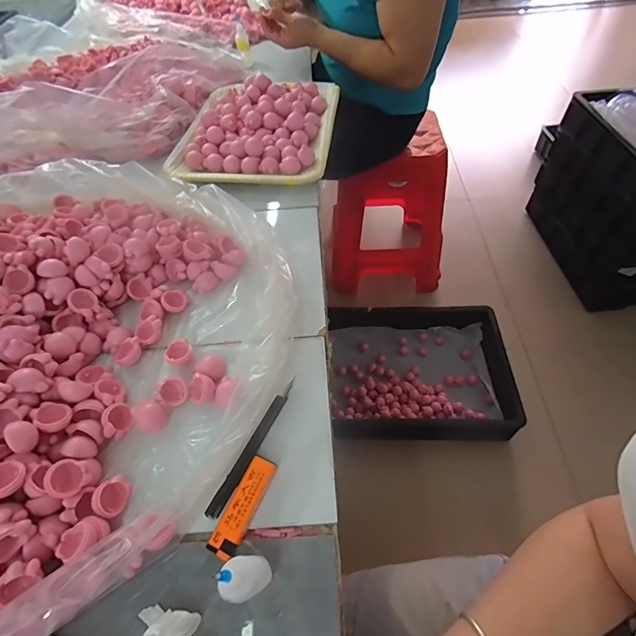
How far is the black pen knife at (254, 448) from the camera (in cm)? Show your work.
Opposite edges: (293, 380), (209, 517)
Actual size across the view: about 14.8 cm
Size in pixels = sqrt((293 - 209)^2 + (517 - 380)^2) = 161 px
Focal length: about 380 px
Depth = focal length * actual size / size in pixels = 380 * 14.8 / 161 = 34.9 cm
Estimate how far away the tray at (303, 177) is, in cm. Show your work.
Opposite edges: (167, 157), (328, 157)
Actual size across the view: about 28.3 cm
Size in pixels = 328 - 167 = 161 px
Depth = focal length * actual size / size in pixels = 380 * 28.3 / 161 = 66.8 cm
